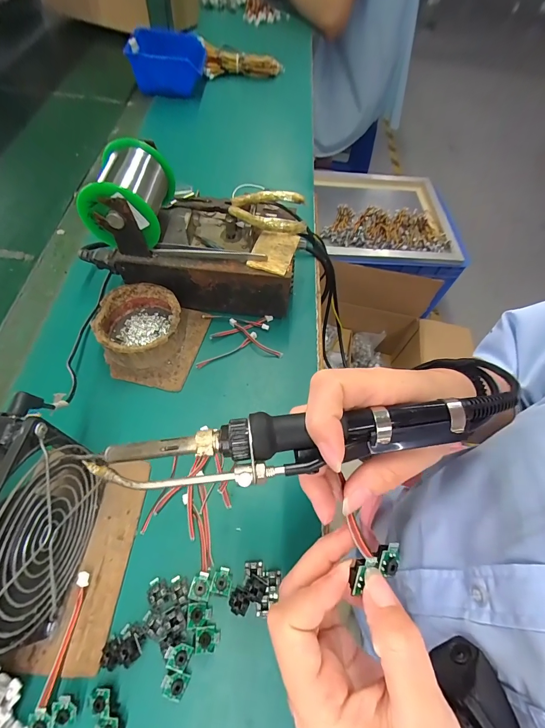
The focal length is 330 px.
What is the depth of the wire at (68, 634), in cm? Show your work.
Edge pixels: (86, 571), (42, 710)
Actual size ≈ 10.2 cm
Size in pixels = √((86 - 42)² + (710 - 571)²) = 146 px
Distance = focal length × actual size / size in pixels = 330 × 10.2 / 146 = 23.1 cm
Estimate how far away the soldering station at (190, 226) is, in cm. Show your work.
Edge pixels: (76, 196), (292, 271)
Actual size ≈ 24.5 cm
Size in pixels = √((292 - 76)² + (271 - 196)²) = 229 px
Distance = focal length × actual size / size in pixels = 330 × 24.5 / 229 = 35.3 cm
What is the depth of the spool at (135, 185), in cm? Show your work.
Edge pixels: (115, 139), (115, 246)
Actual size ≈ 10.2 cm
Size in pixels = 246 - 139 = 107 px
Distance = focal length × actual size / size in pixels = 330 × 10.2 / 107 = 31.5 cm
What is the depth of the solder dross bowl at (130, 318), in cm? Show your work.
Edge pixels: (92, 321), (180, 321)
Actual size ≈ 9.2 cm
Size in pixels = 180 - 92 = 88 px
Distance = focal length × actual size / size in pixels = 330 × 9.2 / 88 = 34.5 cm
